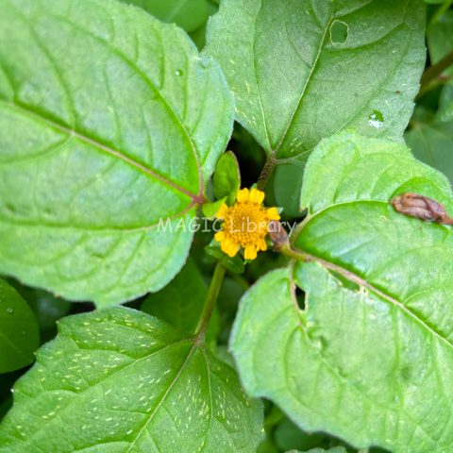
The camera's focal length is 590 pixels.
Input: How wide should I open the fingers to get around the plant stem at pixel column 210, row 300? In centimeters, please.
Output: ~0.2 centimeters
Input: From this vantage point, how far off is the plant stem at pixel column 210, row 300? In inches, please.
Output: ~5.3 inches
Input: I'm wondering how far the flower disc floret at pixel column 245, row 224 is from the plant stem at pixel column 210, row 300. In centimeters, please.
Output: ~2.4 centimeters
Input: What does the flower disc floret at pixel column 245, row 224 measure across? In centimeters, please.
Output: ~1.5 centimeters
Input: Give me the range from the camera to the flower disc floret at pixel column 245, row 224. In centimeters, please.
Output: ~12.0 centimeters
